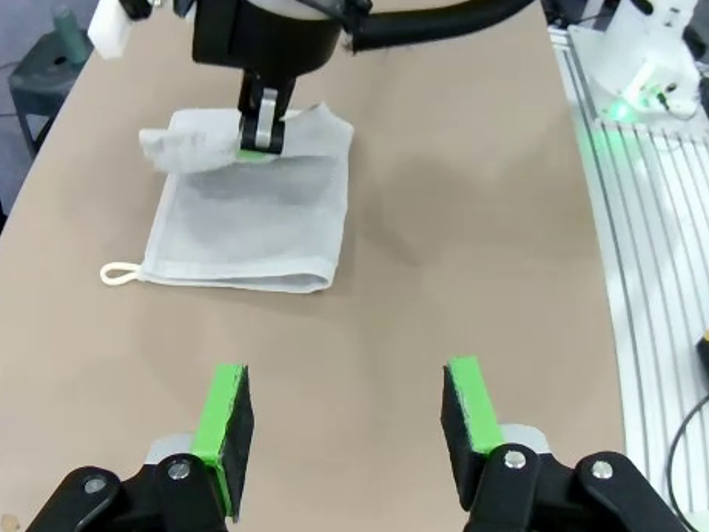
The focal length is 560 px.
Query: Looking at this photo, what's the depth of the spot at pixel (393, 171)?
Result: Estimated at 54.9 centimeters.
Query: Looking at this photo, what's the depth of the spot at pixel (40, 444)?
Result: Estimated at 39.4 centimeters.
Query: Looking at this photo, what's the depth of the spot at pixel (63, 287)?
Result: Estimated at 46.6 centimeters.
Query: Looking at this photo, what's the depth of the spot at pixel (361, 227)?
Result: Estimated at 51.5 centimeters.
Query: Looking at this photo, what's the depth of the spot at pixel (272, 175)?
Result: Estimated at 53.8 centimeters.
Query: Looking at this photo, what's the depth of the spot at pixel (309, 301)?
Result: Estimated at 47.6 centimeters.
